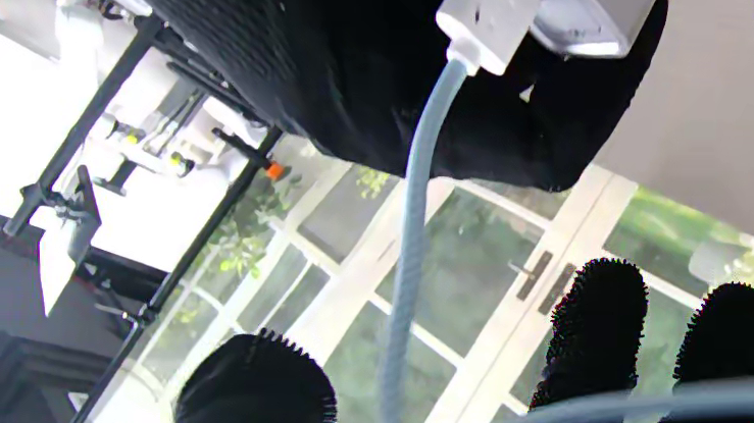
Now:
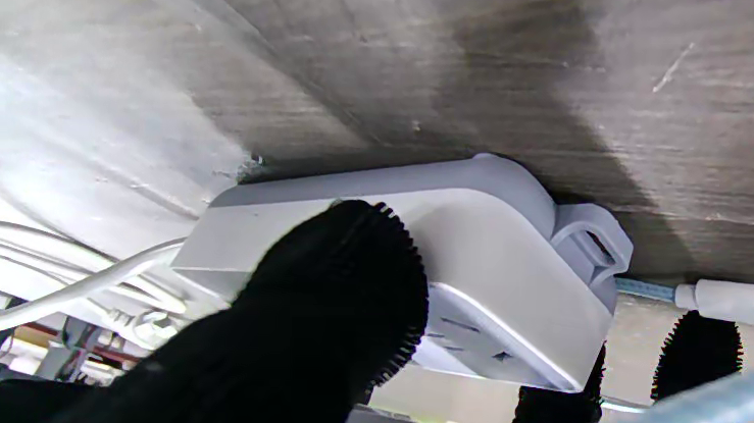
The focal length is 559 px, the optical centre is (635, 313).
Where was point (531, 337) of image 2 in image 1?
moved
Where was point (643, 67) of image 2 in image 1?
out of view
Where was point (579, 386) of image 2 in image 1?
moved
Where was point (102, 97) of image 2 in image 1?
out of view
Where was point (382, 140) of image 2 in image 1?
out of view
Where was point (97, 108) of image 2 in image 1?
out of view
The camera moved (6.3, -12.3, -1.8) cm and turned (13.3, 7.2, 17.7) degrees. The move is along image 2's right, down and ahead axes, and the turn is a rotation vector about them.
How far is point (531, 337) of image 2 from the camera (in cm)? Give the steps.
Match in image 1: it moved, so can't triangulate
Depth by eye ≈ 10.5 cm
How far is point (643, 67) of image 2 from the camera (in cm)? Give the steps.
Match in image 1: out of view, so can't triangulate
Depth by eye ≈ 7.4 cm
